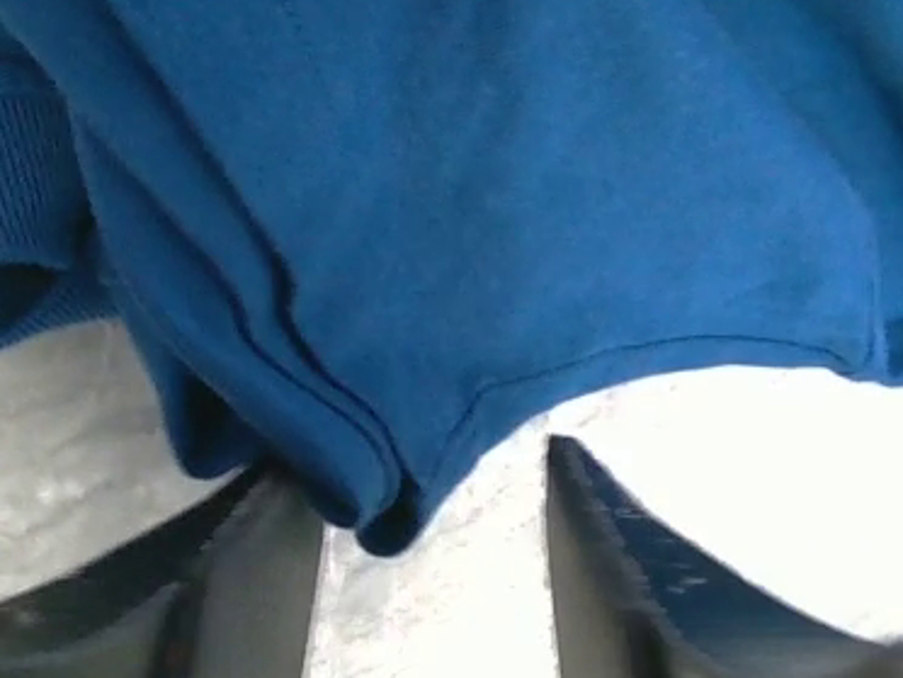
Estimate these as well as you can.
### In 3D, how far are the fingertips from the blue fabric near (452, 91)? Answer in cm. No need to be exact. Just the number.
5

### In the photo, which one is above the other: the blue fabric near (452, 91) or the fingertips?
the blue fabric near (452, 91)

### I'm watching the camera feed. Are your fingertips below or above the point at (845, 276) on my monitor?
below

